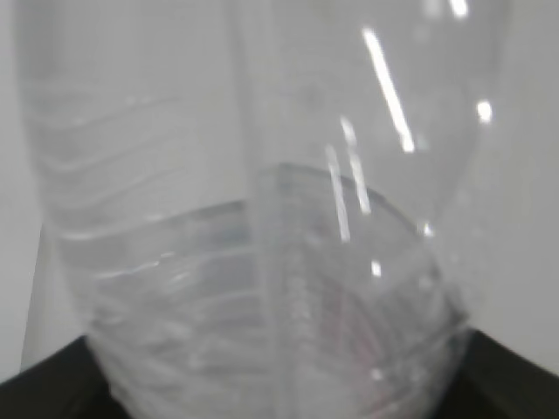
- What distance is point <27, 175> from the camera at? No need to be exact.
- 405mm
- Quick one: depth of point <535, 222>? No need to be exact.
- 341mm
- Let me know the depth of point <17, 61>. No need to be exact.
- 390mm
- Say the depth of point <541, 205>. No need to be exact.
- 342mm
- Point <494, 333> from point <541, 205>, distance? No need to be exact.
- 107mm
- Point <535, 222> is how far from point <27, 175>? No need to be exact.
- 445mm
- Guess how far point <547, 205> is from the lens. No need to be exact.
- 341mm
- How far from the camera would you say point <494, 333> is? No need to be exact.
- 336mm
